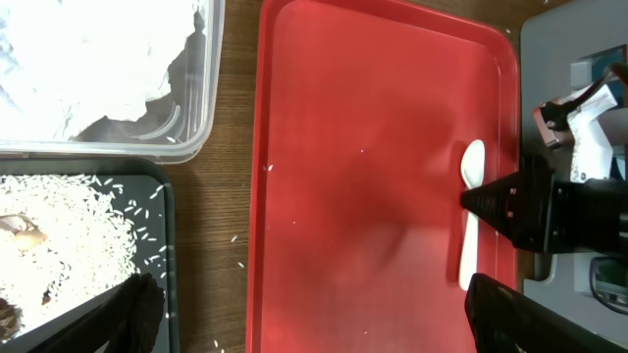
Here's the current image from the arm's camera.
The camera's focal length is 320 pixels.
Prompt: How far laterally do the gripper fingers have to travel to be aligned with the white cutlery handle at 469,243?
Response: right by 16.6 centimetres

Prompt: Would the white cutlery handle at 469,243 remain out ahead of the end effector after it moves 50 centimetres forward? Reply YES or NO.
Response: NO

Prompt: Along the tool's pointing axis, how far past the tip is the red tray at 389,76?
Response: about 25.8 centimetres

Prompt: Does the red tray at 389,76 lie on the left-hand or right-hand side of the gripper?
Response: right

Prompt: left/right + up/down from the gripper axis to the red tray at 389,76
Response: right by 7.4 centimetres; up by 2.3 centimetres

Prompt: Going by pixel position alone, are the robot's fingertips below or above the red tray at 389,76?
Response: below

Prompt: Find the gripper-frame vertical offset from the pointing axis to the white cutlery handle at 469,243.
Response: down by 14.1 centimetres

